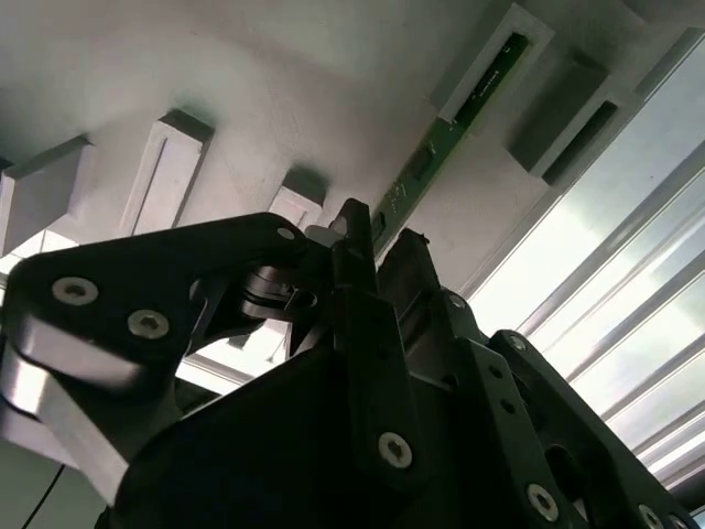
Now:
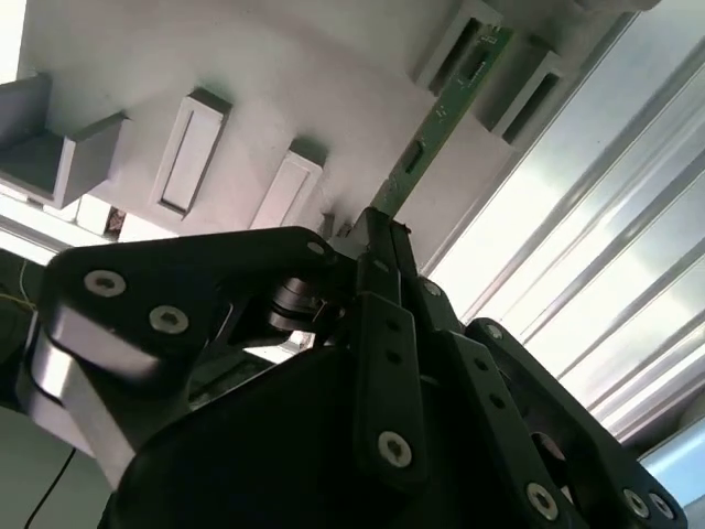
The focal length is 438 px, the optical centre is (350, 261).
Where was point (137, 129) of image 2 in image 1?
[101, 156]
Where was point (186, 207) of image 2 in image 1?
hidden
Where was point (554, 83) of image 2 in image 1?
[612, 113]
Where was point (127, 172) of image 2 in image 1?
[91, 205]
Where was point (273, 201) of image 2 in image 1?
hidden
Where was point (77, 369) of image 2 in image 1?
on the gripper
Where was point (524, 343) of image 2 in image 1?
hidden
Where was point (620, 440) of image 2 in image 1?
hidden
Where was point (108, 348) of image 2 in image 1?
moved
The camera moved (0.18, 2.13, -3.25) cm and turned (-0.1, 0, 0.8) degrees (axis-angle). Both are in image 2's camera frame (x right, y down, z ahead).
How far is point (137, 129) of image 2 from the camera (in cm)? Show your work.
In image 1: (101, 156)
Lens distortion: small
With the camera's turn undone = (101, 156) rotated by (0.1, 0, -0.8) degrees = (99, 159)
Parallax in x = 99 - 137 = -38 px
Pixels from centre = 99 - 350 = -251 px
Depth = (focal length * move right - pixels from centre * move ahead) / parallax = (438 * 0.18 - (-251) * (-3.25)) / (-38) = (78.84 - 815.75) / (-38) = -736.91 / (-38) = 19.4 cm
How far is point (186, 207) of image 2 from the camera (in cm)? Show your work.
In image 1: hidden, so can't triangulate
Estimated depth ~ 20.9 cm
